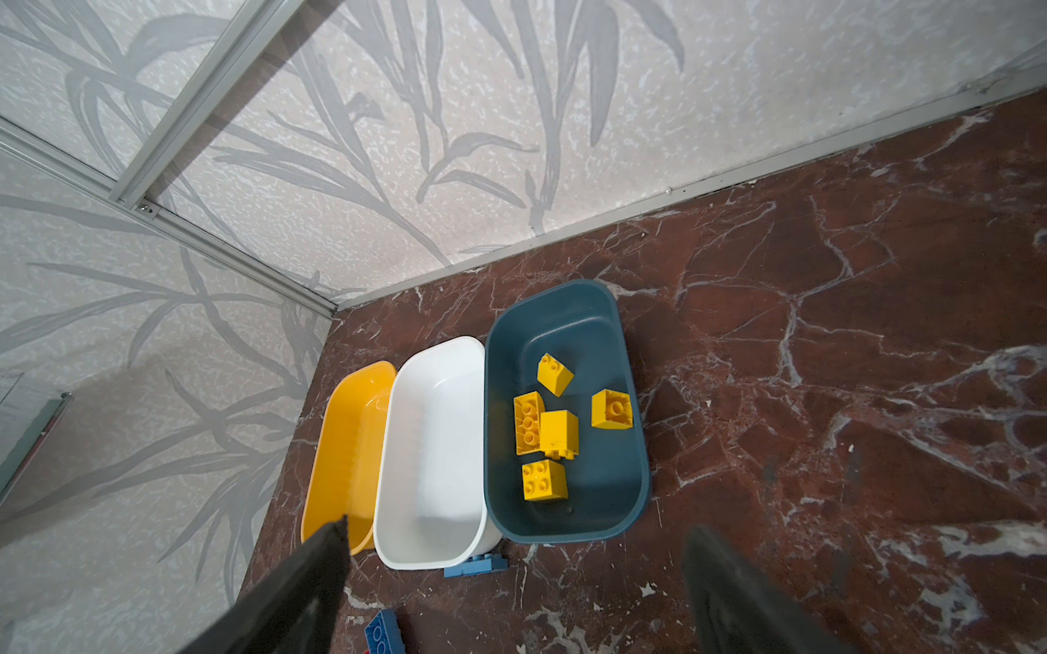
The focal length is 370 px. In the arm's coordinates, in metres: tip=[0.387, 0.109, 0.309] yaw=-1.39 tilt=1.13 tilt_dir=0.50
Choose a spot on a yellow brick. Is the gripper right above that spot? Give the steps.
Yellow brick: at (543, 473)
Where the gripper would land: (706, 564)
Gap right in the image ≈ -0.122 m
Gap up in the image ≈ 0.075 m
Image right, in the arm's axes = (cos(yaw), sin(yaw)) = (cos(-1.39), sin(-1.39)) = (0.180, -0.984)
Image up, in the arm's axes = (-sin(yaw), cos(yaw)) = (0.984, 0.180)
Move = gap right × image right + gap up × image up = -0.122 × (0.180, -0.984) + 0.075 × (0.984, 0.180) = (0.052, 0.134) m
Target = tip + move = (0.387, 0.109) + (0.052, 0.134) = (0.439, 0.243) m
Distance to move = √(0.052² + 0.134²) = 0.144 m
Lined up (within 0.02 m)? 0.144 ≥ 0.02, so no
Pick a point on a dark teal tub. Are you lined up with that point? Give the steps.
Dark teal tub: at (565, 323)
Where the gripper would land: (706, 564)
Gap right in the image ≈ -0.096 m
Gap up in the image ≈ 0.247 m
Image right, in the arm's axes = (cos(yaw), sin(yaw)) = (cos(-1.39), sin(-1.39)) = (0.180, -0.984)
Image up, in the arm's axes = (-sin(yaw), cos(yaw)) = (0.984, 0.180)
Move = gap right × image right + gap up × image up = -0.096 × (0.180, -0.984) + 0.247 × (0.984, 0.180) = (0.226, 0.139) m
Target = tip + move = (0.387, 0.109) + (0.226, 0.139) = (0.613, 0.248) m
Distance to move = √(0.226² + 0.139²) = 0.265 m
Lined up (within 0.02 m)? 0.265 ≥ 0.02, so no
